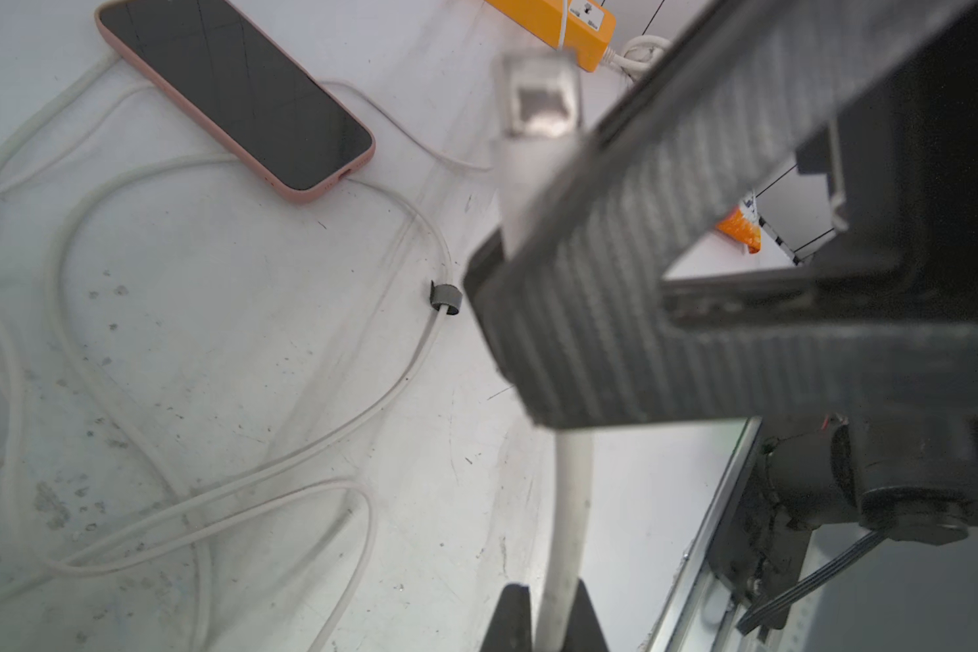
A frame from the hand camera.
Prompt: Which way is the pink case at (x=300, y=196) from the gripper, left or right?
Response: left

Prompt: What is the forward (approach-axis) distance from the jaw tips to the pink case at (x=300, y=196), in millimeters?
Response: 210

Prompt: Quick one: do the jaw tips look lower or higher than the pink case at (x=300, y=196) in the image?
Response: lower

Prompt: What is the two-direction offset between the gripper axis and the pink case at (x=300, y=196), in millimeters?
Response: left by 134, up by 45

